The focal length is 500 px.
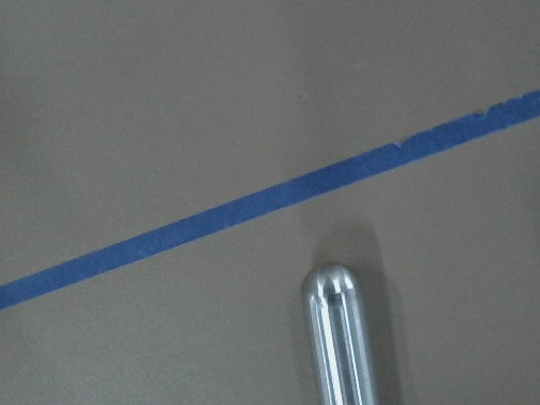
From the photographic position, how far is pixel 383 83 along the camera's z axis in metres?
0.19

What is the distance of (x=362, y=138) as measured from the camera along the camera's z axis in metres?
0.19

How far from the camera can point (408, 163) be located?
19.2 centimetres

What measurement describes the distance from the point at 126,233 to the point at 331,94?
10.0 cm

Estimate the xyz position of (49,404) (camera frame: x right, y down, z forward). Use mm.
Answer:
(-100, 92, 226)

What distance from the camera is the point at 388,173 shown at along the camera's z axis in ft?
0.63

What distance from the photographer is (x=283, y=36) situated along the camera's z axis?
18.8cm

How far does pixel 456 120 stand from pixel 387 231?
50 mm

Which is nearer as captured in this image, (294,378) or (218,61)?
(218,61)

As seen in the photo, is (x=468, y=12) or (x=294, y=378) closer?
(x=468, y=12)

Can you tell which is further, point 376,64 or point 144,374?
point 144,374

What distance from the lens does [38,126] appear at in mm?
203

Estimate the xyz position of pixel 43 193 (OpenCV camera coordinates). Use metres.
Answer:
(-0.093, -0.004, 0.208)

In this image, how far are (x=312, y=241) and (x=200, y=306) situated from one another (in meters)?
0.06

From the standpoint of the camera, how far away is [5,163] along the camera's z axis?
0.679 ft

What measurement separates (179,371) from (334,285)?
8.2 cm

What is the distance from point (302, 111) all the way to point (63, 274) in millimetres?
122

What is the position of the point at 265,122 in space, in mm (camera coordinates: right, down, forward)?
(-2, -31, 194)

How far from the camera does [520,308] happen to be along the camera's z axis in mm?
198

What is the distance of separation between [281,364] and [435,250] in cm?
8.1

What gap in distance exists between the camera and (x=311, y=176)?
7.73 inches
